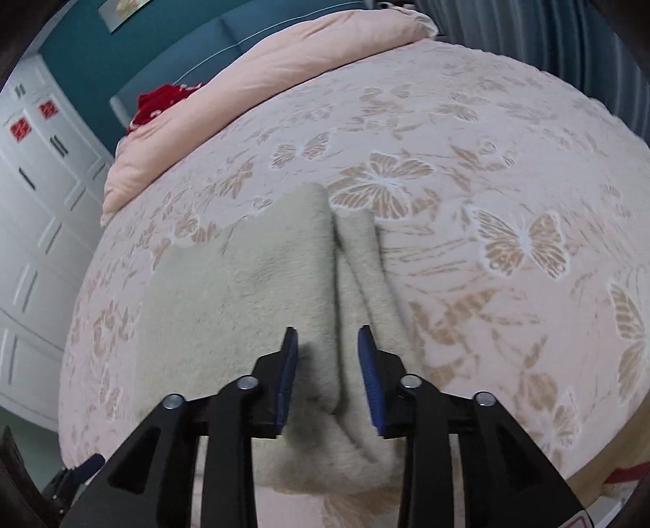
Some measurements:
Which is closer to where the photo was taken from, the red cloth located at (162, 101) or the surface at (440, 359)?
surface at (440, 359)
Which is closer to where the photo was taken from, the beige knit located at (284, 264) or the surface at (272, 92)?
beige knit located at (284, 264)
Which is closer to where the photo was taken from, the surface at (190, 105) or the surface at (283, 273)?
surface at (283, 273)
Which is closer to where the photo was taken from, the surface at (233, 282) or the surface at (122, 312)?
surface at (233, 282)
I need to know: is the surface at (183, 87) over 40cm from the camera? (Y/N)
Y
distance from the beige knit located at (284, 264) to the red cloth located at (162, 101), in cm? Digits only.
138.1
